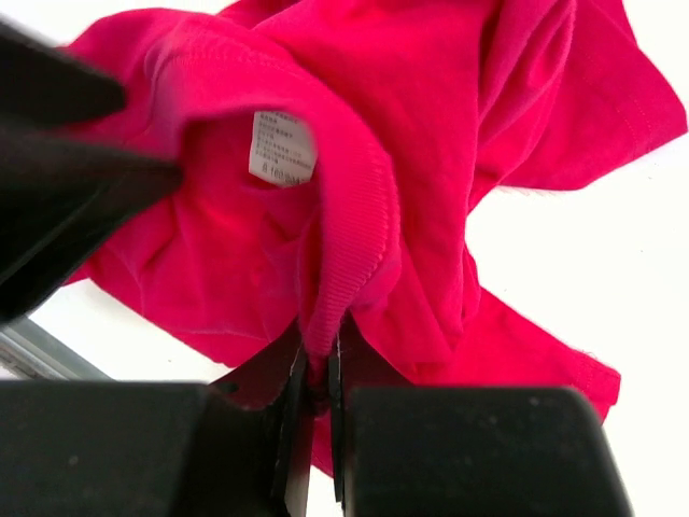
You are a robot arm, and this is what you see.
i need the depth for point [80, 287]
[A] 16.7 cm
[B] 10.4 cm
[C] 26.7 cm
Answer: C
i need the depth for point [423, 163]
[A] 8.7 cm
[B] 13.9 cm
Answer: B
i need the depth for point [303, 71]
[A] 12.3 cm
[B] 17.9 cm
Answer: A
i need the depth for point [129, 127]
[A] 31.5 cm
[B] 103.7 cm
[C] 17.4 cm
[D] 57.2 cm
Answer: C
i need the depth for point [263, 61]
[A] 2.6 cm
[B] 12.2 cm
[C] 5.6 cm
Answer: B
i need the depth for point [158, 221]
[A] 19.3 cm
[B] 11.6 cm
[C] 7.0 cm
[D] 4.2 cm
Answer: A
